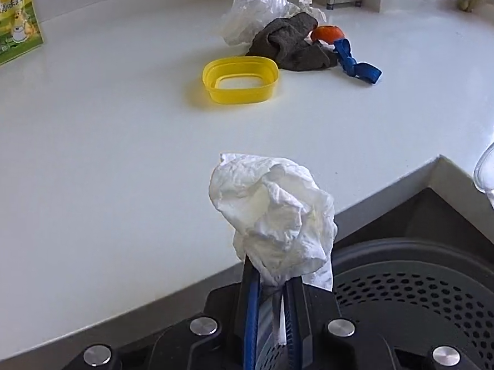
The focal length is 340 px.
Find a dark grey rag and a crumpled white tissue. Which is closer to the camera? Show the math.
Dark grey rag: at (291, 43), depth ≈ 33.9 cm
Crumpled white tissue: at (277, 220), depth ≈ 10.2 cm
Depths: 10.2 < 33.9
Closer to the camera: crumpled white tissue
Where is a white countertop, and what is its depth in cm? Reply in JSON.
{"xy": [77, 165], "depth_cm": 24.5}
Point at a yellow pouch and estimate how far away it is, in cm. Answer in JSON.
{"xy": [4, 18], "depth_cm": 41.8}
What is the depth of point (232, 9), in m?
0.283
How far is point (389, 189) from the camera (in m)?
0.236
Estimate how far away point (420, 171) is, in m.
0.248
